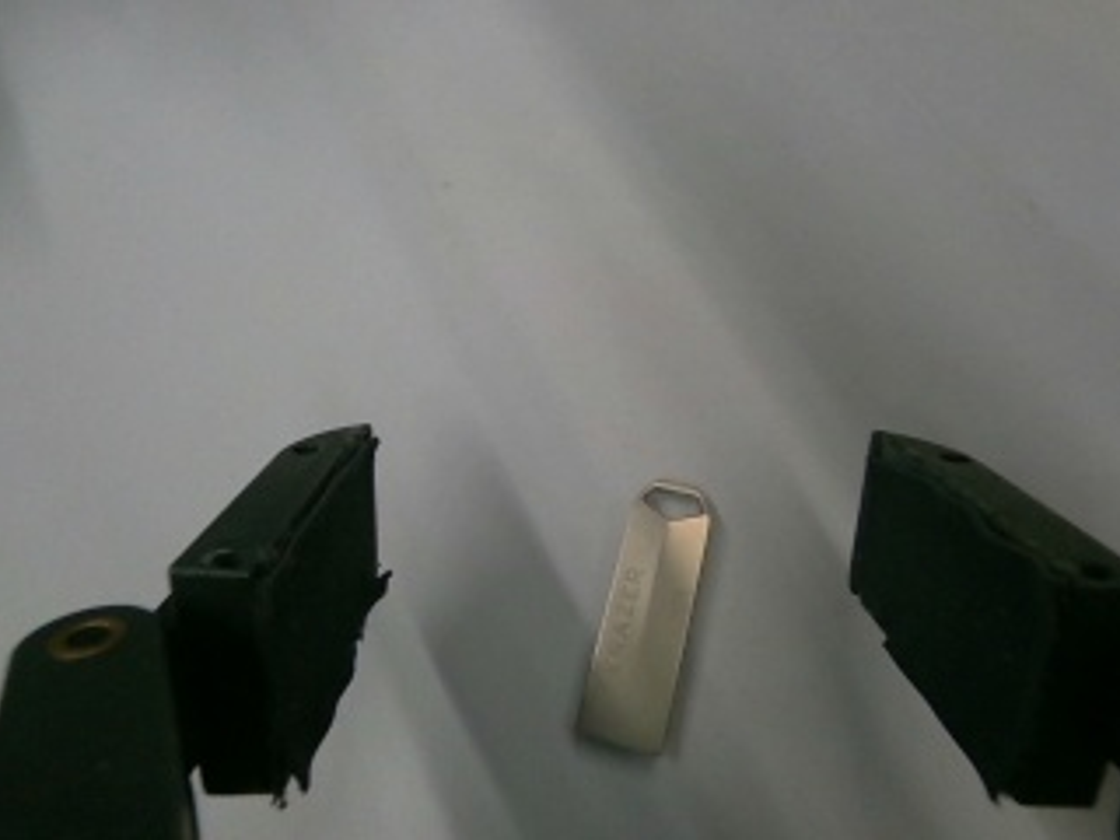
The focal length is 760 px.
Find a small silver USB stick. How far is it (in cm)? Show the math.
Location: (649, 617)
Edge pixels: (619, 747), (674, 483)
Apparent size = sqrt((674 - 619)**2 + (747 - 483)**2) = 270 px
Physical size ~ 3.9 cm
Distance from the camera = focal length * physical size / apparent size = 760 * 3.9 / 270 = 11.0 cm
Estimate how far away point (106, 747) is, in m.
0.049
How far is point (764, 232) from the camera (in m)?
0.136
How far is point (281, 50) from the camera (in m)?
0.167
